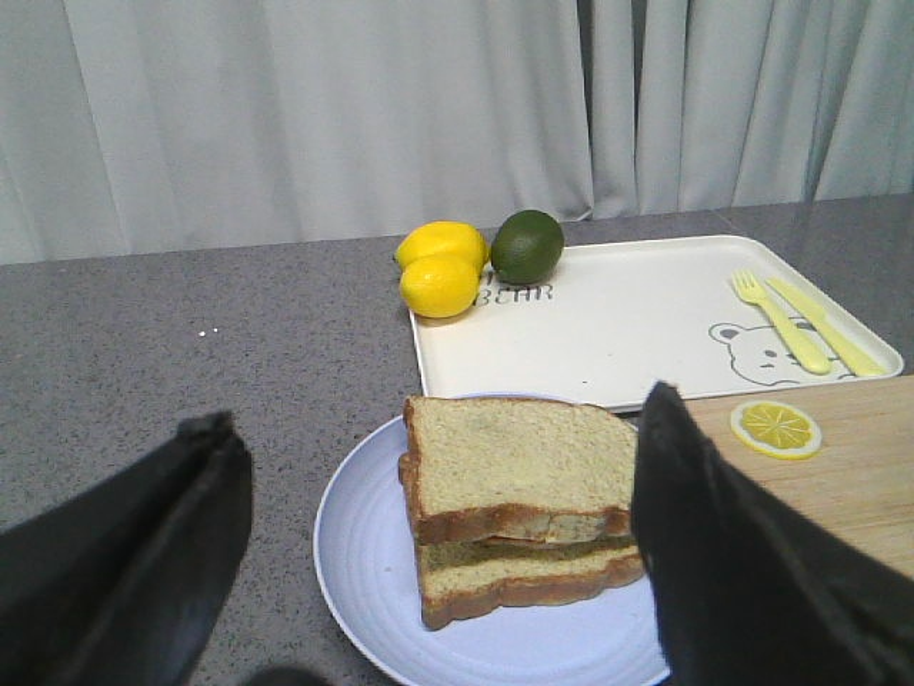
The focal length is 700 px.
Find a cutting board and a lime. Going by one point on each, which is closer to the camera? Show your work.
Cutting board: pixel (854, 486), depth: about 43.1 cm
Lime: pixel (529, 243), depth: about 65.6 cm
Depths: 43.1 < 65.6
Closer: cutting board
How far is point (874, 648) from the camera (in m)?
0.064
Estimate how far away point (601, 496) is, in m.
0.373
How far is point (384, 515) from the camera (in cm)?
43.1
